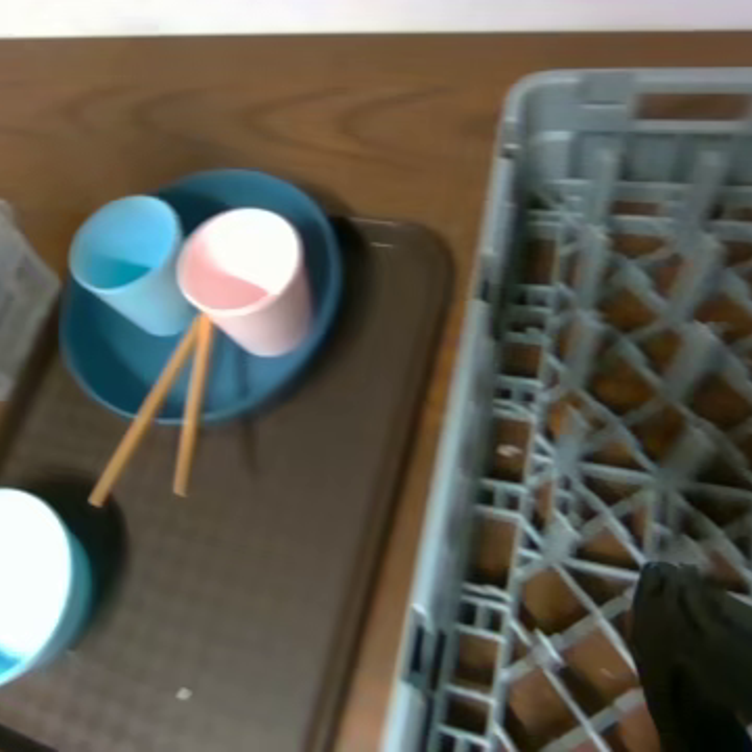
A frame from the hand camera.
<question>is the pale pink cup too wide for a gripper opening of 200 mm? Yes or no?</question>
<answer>no</answer>
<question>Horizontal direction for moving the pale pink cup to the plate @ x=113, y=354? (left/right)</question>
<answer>left</answer>
